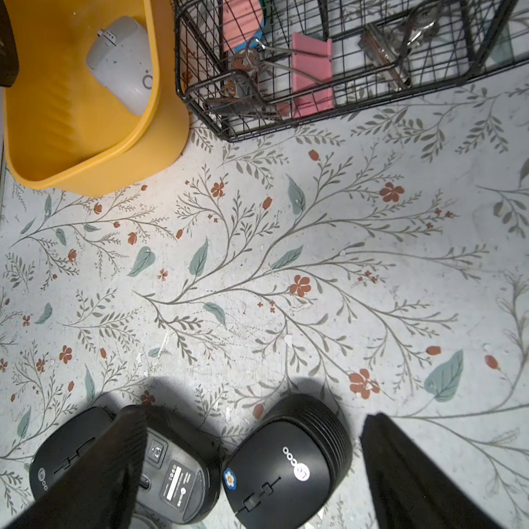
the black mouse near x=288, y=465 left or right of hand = Right.
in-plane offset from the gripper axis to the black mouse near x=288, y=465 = Right by 2.0 centimetres; down by 10.7 centimetres.
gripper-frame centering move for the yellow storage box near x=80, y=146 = Left by 19.1 centimetres; up by 4.7 centimetres.
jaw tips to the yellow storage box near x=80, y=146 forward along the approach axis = 26.9 centimetres.
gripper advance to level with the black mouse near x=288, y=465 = 5.2 centimetres.
